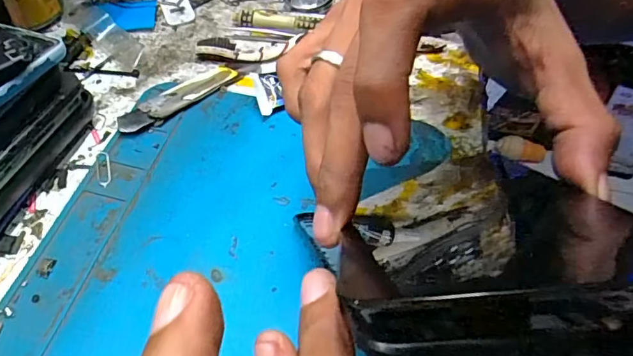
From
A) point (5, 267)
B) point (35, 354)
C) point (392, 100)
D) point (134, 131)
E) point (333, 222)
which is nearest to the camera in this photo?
point (392, 100)

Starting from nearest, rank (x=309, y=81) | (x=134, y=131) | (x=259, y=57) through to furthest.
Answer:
(x=309, y=81) → (x=134, y=131) → (x=259, y=57)

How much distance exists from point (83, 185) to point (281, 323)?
136 millimetres

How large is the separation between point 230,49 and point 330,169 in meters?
0.21

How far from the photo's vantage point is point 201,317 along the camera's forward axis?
7.8 cm

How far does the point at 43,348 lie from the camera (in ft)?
0.68

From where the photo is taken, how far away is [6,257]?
23.1 centimetres

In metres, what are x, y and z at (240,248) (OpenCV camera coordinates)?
(-0.039, 0.035, 0.245)

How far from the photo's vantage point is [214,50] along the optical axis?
333 millimetres

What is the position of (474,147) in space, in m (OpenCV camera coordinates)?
(0.091, -0.019, 0.299)

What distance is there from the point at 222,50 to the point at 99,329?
20.2 centimetres

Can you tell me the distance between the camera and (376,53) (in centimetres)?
12.7

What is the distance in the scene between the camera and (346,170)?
0.496 feet

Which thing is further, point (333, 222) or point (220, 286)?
point (220, 286)

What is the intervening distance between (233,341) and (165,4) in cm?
29.1

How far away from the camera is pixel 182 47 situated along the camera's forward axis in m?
0.35

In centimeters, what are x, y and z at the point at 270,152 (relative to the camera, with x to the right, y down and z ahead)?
(-2.9, -1.6, 28.8)

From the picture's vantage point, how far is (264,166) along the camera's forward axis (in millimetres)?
282

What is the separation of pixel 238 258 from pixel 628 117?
140.1 centimetres

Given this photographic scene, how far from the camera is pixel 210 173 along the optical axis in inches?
10.85

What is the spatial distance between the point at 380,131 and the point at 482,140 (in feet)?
0.64

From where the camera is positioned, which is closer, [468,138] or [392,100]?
[392,100]

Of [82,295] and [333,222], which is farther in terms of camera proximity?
[82,295]
